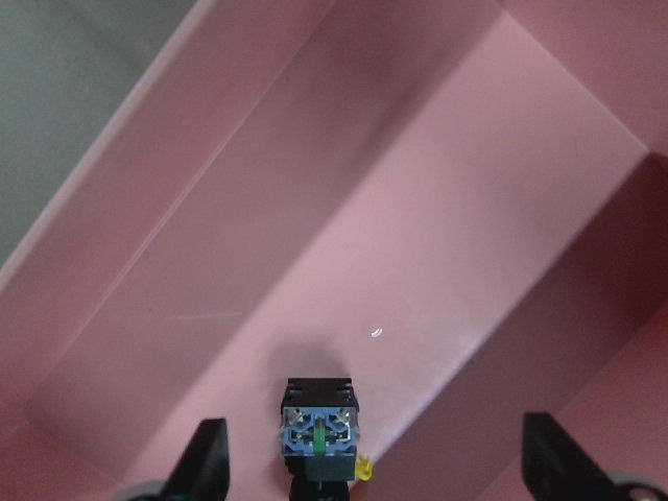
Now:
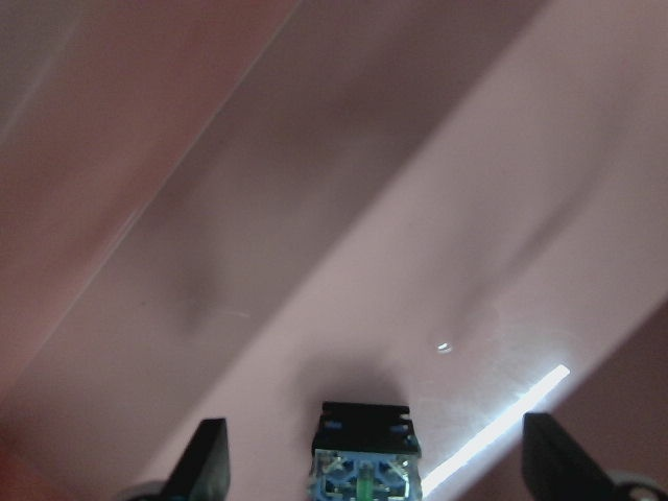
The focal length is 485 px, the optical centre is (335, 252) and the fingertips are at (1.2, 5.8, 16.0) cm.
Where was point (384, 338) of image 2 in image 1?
[332, 328]
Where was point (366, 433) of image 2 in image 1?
[319, 395]
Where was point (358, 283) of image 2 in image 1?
[311, 288]
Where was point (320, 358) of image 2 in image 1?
[285, 344]
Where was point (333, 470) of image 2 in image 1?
[296, 422]
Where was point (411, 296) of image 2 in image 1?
[350, 297]
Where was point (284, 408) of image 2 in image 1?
[259, 382]
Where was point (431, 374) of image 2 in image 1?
[366, 353]
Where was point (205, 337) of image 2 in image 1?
[198, 333]
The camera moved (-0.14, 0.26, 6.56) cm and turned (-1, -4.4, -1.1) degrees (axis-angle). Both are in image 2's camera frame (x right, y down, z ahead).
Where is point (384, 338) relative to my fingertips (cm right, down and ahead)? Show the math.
Match in image 1: (332, 328)
Lens distortion: small
Without the rotation = (332, 328) rotated by (1, 4.4, 1.1) degrees = (368, 320)
Shift in y = 320 - 338 = -18 px
Pixels from centre = 320 - 252 = 68 px
Depth = (focal length * move down - pixels from centre * move ahead) / shift = (485 * 0.26 - 68 * 6.56) / (-18) = (126.1 - 446.08) / (-18) = -319.98 / (-18) = 17.8 cm
Right of the camera = (x - centre x) * depth / focal length = (384 - 335) * 17.8 / 485 = 1.8 cm
Down from the camera = (y - centre y) * depth / focal length = (338 - 252) * 17.8 / 485 = 3.2 cm
From the fingertips = (right, down, depth) - fingertips = (1.8, 3.2, 17.8) - (1.2, 5.8, 16.0) = (0.6, -2.6, 1.8) cm
Between the fingers? no
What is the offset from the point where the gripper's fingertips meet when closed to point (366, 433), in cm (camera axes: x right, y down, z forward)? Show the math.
Match in image 1: (319, 395)
Lens distortion: small
Without the rotation = (319, 395) rotated by (1, 4.4, 1.1) degrees = (354, 386)
Shift in y = 386 - 433 = -47 px
Pixels from centre = 386 - 252 = 134 px
Depth = (focal length * move down - pixels from centre * move ahead) / shift = (485 * 0.26 - 134 * 6.56) / (-47) = (126.1 - 879.04) / (-47) = -752.94 / (-47) = 16.0 cm
Right of the camera = (x - centre x) * depth / focal length = (366 - 335) * 16.0 / 485 = 1.0 cm
Down from the camera = (y - centre y) * depth / focal length = (433 - 252) * 16.0 / 485 = 6.0 cm
From the fingertips = (right, down, depth) - fingertips = (1.0, 6.0, 16.0) - (1.2, 5.8, 16.0) = (-0.2, 0.2, 0.0) cm
Between the fingers? yes
